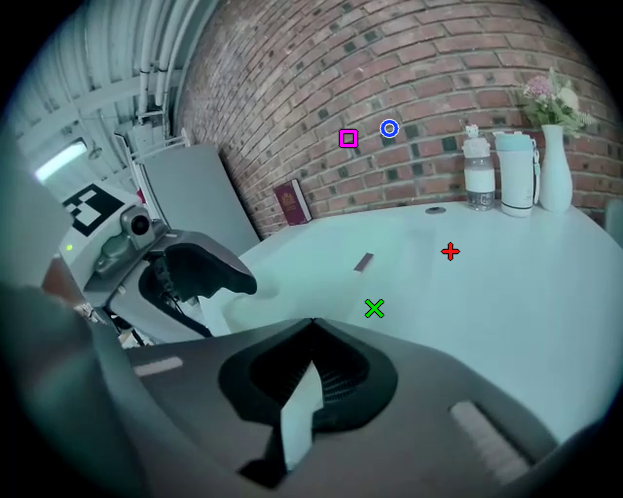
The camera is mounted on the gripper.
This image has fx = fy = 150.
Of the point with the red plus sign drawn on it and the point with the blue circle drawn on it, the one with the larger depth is the point with the blue circle drawn on it.
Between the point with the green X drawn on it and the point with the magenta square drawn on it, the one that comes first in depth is the point with the green X drawn on it.
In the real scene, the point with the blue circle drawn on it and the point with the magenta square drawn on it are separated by 141 millimetres, point to point.
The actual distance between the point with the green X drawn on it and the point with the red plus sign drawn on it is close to 168 millimetres.
